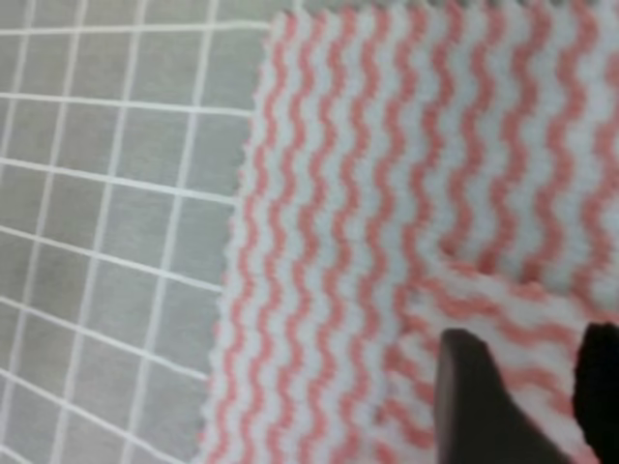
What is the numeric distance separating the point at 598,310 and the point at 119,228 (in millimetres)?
218

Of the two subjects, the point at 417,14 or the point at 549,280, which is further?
the point at 417,14

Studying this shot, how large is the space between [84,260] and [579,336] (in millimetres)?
236

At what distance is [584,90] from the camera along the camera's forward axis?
18.7 cm

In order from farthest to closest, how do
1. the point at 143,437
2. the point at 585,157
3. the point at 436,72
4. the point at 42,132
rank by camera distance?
the point at 42,132
the point at 143,437
the point at 436,72
the point at 585,157

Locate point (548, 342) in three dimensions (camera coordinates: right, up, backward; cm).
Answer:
(7.8, -2.9, -18.5)

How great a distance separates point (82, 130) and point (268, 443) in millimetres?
196

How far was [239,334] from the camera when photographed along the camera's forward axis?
24.9cm

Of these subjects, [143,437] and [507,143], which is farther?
[143,437]

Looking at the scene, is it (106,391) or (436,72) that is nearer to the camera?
(436,72)

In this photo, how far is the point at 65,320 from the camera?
0.311m

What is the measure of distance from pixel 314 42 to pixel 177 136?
82 millimetres

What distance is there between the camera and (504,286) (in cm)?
19.3

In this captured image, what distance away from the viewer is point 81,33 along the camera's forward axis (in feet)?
1.084

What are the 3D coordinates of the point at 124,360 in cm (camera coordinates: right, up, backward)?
(-8.4, -5.3, -28.6)

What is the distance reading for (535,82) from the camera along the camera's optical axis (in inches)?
7.69

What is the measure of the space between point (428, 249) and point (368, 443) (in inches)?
2.89

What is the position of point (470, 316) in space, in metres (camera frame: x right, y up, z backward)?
(0.058, -0.023, -0.199)

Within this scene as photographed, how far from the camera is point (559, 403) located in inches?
7.16

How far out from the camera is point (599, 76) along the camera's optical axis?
7.29 inches

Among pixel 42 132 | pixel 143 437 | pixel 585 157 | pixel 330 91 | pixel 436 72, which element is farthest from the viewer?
pixel 42 132

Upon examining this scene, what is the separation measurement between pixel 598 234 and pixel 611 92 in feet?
0.146

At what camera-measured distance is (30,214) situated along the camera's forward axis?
0.336 m
